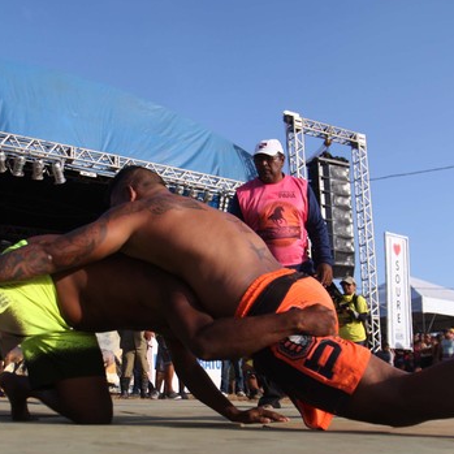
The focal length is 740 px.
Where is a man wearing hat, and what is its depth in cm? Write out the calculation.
Pixel: (284, 224)
Opposite edges: (271, 138), (279, 406)
Size in pixels = sqrt((279 - 271)^2 + (406 - 138)^2) = 268 px
Real size ≈ 173.5 cm
Depth = focal length * real size / size in pixels = 740 * 173.5 / 268 = 479.1 cm
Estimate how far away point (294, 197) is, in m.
4.78
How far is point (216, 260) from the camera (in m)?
3.16
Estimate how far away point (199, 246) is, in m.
3.19
